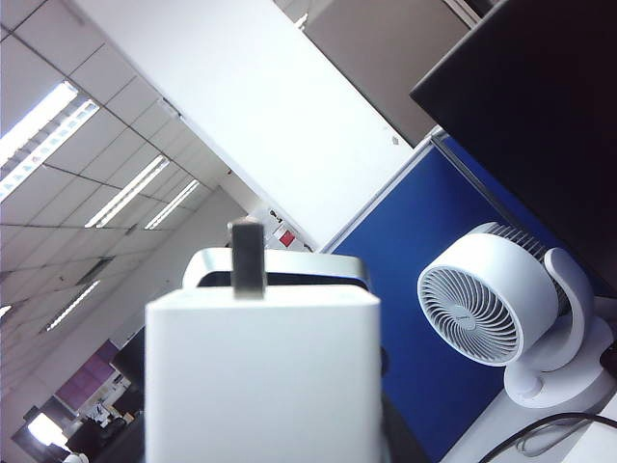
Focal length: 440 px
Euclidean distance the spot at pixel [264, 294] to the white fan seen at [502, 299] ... 561 millimetres
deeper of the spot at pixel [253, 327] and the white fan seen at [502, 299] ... the white fan seen at [502, 299]
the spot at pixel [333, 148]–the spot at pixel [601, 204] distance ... 1326 millimetres
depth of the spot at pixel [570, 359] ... 631 millimetres
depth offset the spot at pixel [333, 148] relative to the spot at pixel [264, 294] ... 1580 millimetres
